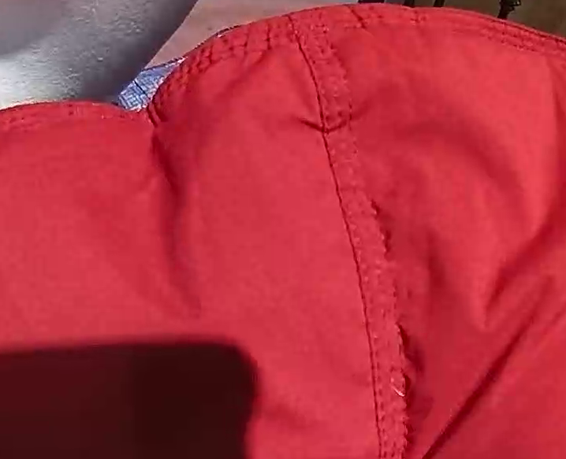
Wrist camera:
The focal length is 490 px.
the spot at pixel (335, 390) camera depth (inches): 4.0
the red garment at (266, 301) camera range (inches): 4.1
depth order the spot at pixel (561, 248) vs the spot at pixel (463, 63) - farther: spot at pixel (463, 63)
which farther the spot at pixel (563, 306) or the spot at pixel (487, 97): spot at pixel (487, 97)
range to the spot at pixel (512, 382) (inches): 4.2
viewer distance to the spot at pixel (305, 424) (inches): 3.9
